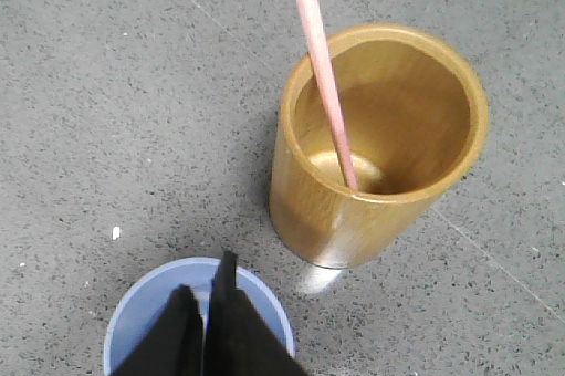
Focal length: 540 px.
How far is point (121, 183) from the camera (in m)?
0.358
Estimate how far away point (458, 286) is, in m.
0.326
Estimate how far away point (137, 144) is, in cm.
36.6
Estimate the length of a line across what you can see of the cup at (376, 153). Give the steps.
Real size ≈ 7.9 cm
Endpoints: (295, 66), (427, 208)
Size in the image = √((427 - 295)² + (208 - 66)²) = 194 px
